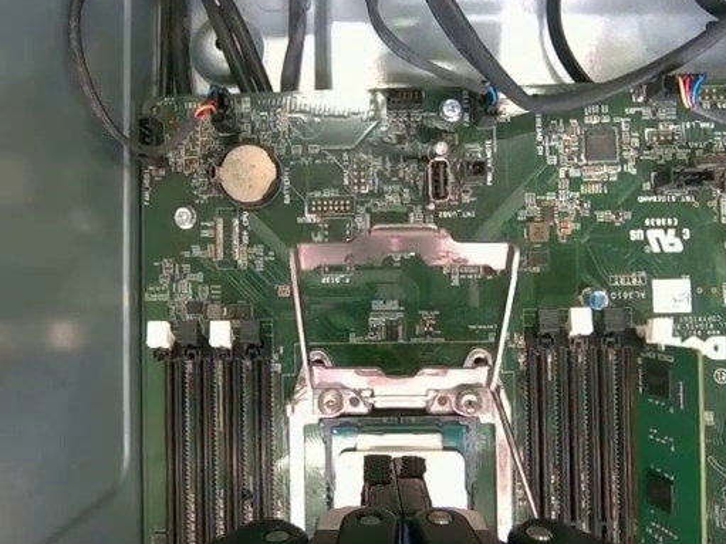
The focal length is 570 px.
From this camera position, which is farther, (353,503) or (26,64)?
(353,503)

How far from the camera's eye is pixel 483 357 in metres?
0.194

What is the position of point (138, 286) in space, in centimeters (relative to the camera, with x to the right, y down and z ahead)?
(-7.9, 0.5, 19.9)

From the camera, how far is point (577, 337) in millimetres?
180

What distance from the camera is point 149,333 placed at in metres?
0.181

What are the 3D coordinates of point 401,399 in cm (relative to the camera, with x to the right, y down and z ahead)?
(1.3, 4.2, 18.8)

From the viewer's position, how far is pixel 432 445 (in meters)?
0.188

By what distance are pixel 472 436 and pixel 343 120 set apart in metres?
0.117

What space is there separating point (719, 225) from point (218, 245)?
0.571 feet

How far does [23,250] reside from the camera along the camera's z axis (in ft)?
0.456

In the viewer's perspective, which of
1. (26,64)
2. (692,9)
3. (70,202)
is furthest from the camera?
(692,9)

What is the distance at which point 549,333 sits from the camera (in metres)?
0.177

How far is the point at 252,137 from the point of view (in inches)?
7.85

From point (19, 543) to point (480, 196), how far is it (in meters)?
0.166

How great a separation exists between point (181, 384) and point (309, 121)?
0.102 m

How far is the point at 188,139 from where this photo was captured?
0.201m

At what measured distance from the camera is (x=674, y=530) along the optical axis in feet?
0.551

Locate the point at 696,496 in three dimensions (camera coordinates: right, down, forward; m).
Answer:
(0.095, 0.064, 0.160)

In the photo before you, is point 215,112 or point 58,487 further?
point 215,112

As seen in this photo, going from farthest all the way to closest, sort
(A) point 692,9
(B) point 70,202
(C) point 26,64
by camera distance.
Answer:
(A) point 692,9 > (B) point 70,202 > (C) point 26,64

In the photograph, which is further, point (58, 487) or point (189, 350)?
point (189, 350)

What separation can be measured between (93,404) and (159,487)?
44 mm

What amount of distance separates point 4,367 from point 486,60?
0.147 metres
